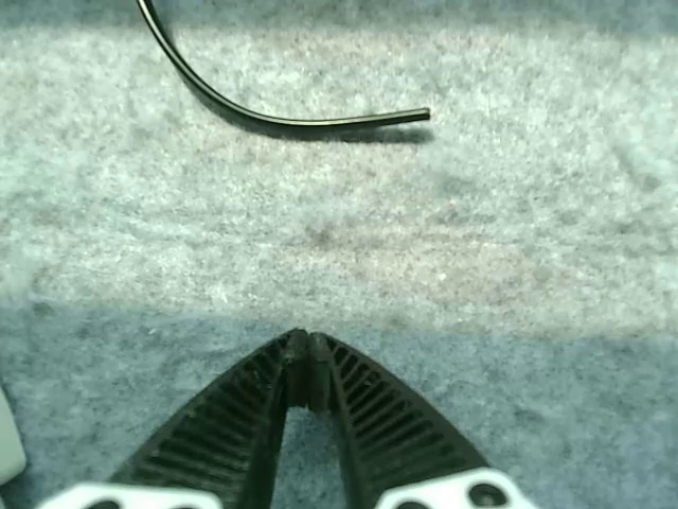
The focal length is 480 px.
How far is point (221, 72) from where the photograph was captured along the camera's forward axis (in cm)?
15.5

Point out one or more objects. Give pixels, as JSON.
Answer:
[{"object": "loose black wire", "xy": [266, 118]}]

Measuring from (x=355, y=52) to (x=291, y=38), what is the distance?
0.070 ft

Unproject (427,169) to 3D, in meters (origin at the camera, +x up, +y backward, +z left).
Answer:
(0.026, -0.144, -0.022)

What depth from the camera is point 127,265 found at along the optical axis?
14.7 cm

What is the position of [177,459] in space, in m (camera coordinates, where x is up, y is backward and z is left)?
(-0.034, -0.079, 0.029)

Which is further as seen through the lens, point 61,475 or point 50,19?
point 50,19

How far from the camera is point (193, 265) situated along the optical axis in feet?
0.477

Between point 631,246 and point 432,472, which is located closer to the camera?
point 432,472

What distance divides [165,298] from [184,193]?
0.033m

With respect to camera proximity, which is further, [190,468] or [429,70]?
[429,70]

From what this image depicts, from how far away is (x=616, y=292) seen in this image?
0.441ft

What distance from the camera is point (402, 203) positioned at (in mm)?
143

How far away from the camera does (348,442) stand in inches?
3.58

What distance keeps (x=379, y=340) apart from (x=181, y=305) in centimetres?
6.0

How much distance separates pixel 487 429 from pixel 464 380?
0.014 meters

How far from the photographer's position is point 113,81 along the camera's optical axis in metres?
0.157

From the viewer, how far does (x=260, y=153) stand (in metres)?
0.149
